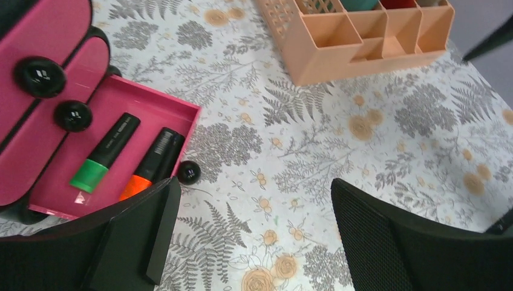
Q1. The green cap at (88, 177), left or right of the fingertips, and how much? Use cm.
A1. 18.7 cm to the left

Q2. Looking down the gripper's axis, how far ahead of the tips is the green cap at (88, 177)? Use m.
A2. about 0.078 m

